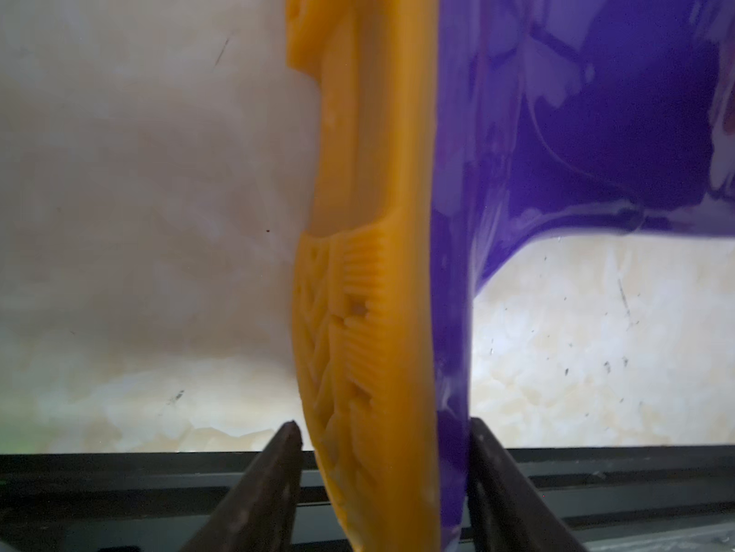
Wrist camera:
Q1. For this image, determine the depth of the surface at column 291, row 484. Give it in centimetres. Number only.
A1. 7.7

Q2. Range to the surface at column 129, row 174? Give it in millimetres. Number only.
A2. 114

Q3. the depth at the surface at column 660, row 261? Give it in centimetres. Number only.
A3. 17.9

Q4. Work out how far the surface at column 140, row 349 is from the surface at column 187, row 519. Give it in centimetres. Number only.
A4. 7.3

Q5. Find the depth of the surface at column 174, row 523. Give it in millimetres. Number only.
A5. 136

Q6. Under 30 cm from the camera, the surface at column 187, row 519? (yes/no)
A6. Yes

